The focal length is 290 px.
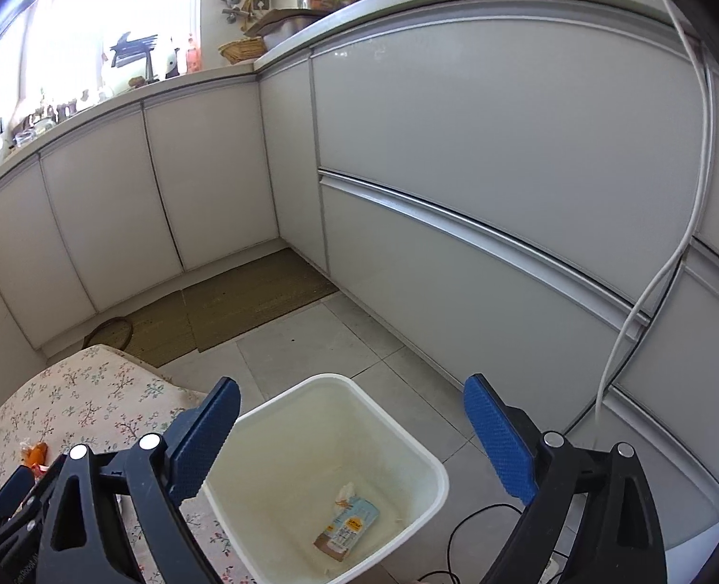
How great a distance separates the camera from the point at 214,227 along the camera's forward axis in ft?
3.122

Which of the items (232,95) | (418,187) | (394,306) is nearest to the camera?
(418,187)

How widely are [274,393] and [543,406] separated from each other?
1.882ft

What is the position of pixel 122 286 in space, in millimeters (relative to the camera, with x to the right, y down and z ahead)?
(-859, -28, 803)

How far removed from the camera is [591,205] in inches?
9.28

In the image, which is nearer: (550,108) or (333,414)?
(550,108)

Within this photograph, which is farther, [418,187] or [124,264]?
[124,264]

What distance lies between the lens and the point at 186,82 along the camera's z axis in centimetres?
62.3

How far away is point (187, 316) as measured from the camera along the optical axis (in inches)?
34.60

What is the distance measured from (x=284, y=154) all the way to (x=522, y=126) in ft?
2.411

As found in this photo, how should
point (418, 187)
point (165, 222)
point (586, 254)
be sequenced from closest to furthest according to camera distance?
point (586, 254)
point (418, 187)
point (165, 222)

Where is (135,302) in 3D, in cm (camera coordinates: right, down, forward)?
(-85.3, 3.4, 87.9)

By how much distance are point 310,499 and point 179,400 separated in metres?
0.287

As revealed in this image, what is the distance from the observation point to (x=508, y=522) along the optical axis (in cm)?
36.7

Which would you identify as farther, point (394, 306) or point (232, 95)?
point (232, 95)

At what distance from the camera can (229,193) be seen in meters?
0.924

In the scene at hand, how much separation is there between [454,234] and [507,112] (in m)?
0.205

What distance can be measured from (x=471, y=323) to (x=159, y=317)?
997mm

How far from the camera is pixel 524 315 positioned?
14.49 inches

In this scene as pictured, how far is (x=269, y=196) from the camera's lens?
1.025m

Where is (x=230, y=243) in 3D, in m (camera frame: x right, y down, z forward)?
(-0.486, -0.185, 1.025)

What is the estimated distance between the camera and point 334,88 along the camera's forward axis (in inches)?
19.93

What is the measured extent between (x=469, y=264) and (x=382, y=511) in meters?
0.439
